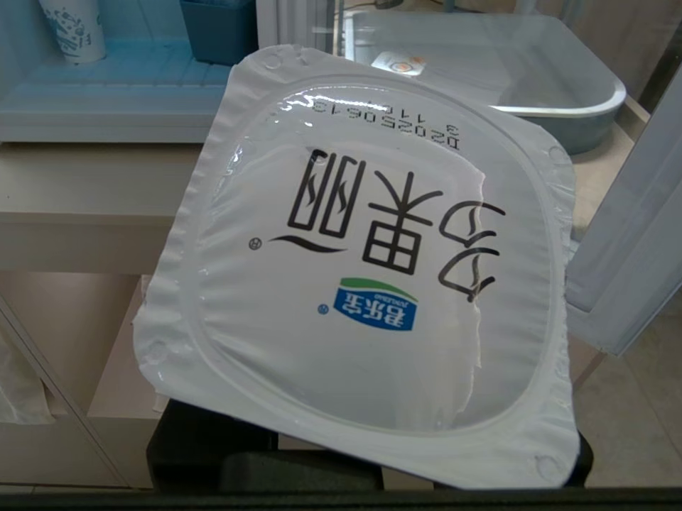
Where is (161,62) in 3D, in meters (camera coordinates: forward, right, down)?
(0.587, -0.237, -0.255)

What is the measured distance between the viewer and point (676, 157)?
25.9cm

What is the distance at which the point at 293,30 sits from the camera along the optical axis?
15.50 inches

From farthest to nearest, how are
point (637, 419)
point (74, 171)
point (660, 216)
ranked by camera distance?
point (637, 419)
point (74, 171)
point (660, 216)

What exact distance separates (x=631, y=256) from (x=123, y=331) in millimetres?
894

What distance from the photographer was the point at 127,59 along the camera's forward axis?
0.589 meters

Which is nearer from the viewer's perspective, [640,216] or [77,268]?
[640,216]

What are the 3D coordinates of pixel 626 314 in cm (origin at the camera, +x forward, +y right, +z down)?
(32.0, 18.8, 3.9)

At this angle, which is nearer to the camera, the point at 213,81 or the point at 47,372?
the point at 213,81

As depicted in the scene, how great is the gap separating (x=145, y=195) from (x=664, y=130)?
0.439m

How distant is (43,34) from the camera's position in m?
0.561

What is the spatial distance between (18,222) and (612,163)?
2.222 ft

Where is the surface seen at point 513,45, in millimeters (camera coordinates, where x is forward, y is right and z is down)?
(806, 291, -356)

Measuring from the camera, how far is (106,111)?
503 millimetres

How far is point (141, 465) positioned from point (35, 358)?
0.426m

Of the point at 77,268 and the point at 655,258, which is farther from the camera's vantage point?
the point at 77,268

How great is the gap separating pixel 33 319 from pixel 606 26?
1.229 meters

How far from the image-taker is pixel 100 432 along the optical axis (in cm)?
84.5

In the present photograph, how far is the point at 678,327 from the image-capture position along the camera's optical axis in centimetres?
155.3

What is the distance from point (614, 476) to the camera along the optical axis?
1228 mm

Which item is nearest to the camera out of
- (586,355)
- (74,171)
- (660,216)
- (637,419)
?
(660,216)

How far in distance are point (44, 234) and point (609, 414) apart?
4.761 ft

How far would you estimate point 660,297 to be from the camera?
0.998 ft
